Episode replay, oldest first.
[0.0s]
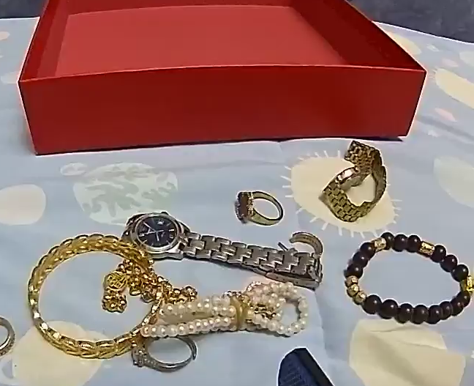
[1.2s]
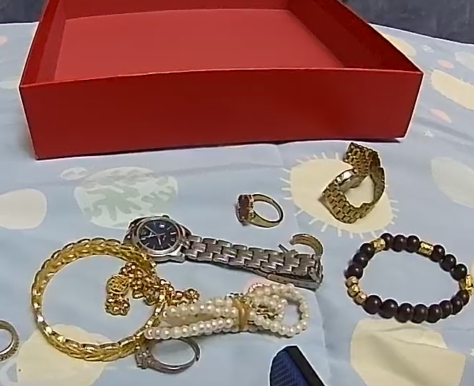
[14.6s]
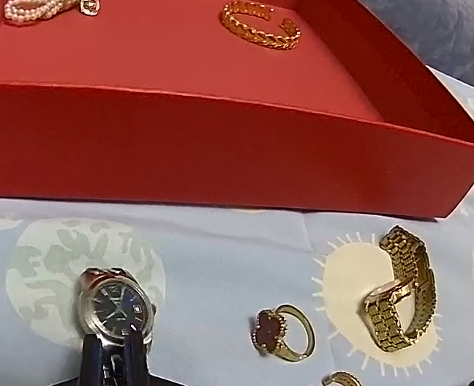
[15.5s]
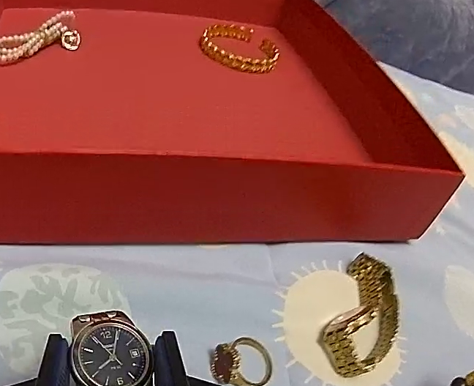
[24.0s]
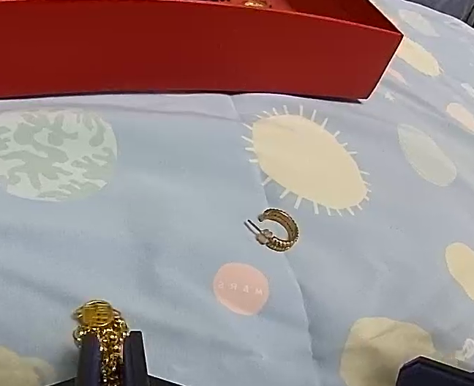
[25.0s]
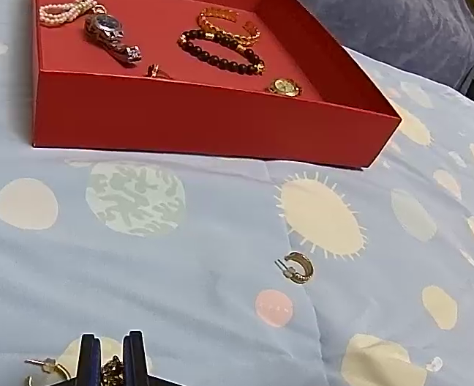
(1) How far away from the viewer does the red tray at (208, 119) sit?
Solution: 25.1cm
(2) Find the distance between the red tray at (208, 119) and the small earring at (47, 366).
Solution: 15.6cm
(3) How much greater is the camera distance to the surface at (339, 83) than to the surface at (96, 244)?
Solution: 16.8cm
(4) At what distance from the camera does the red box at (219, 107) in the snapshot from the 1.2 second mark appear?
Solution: 25.0cm
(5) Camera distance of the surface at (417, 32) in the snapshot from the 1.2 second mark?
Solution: 90.6cm
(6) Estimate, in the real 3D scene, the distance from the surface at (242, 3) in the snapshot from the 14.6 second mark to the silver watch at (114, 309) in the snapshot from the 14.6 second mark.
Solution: 28.0cm
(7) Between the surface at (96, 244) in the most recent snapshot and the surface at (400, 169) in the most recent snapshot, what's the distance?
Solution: 27.1cm
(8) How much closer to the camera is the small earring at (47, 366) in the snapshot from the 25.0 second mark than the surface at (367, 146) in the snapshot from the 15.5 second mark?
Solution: 13.2cm
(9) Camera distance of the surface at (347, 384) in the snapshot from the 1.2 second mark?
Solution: 16.5cm
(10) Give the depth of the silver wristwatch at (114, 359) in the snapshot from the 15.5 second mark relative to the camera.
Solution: 11.0cm
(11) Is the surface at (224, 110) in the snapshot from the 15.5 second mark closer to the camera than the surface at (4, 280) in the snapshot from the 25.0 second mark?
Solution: No
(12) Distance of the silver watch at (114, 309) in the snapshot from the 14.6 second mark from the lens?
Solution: 12.2cm
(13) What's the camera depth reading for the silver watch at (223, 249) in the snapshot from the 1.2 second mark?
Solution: 20.5cm
